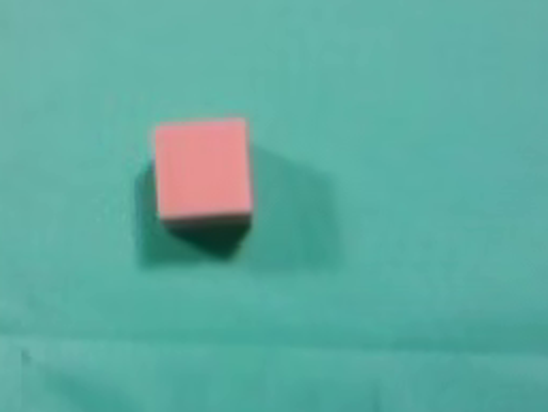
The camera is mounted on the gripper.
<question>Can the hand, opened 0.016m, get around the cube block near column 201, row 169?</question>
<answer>no</answer>
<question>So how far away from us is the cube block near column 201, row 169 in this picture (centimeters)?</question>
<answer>33.8cm</answer>
